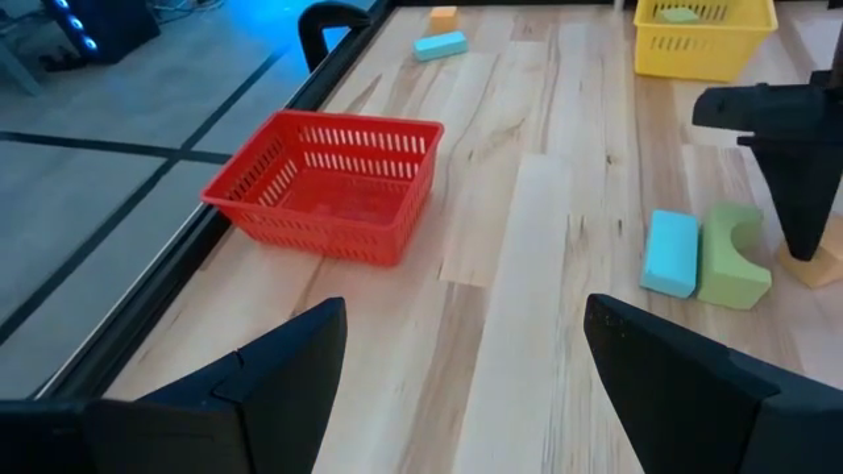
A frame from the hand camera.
- Which side of the light blue block at 668,275 needs a block so the orange block at 818,271 can't slide sideways into it, right or left, from the camera's view?
= right
- Which direction, left or right, would the green block at 735,282 travel in this view if relocated to the gripper's other side?
= left
- If this image were split down the middle into two tiles, which tile would lack the light blue block at 668,275, right or left?
= left
- If the gripper swept sideways toward the green block at 735,282, which of its sides, left or right, would the gripper reach first, as seen from the camera?
= left
- Going by the picture, should the orange block at 818,271 be shifted left or right to make it more off-centre?
= right
